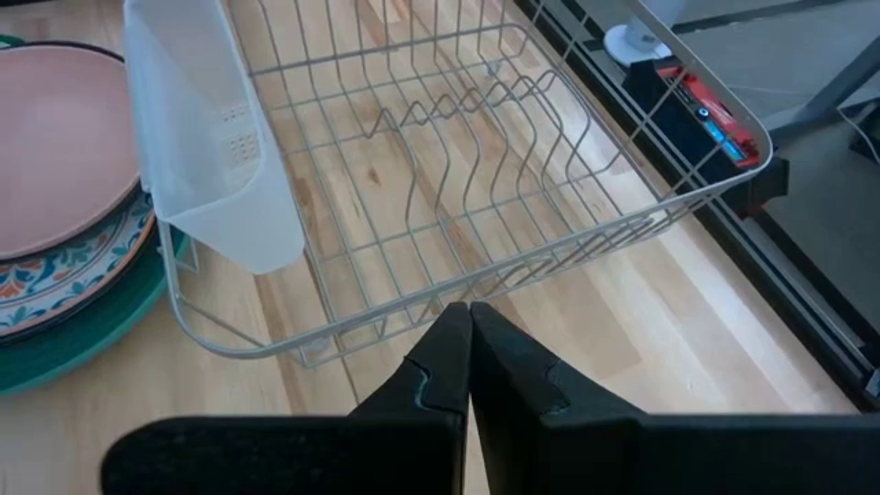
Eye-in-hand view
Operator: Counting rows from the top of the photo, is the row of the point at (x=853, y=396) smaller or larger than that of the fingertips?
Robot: larger
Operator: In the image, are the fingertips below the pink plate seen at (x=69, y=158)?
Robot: yes
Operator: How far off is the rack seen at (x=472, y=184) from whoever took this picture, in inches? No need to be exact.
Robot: 17 inches
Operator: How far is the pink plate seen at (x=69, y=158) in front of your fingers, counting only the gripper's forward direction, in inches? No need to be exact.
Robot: 10 inches
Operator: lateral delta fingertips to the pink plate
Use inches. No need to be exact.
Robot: 12 inches left
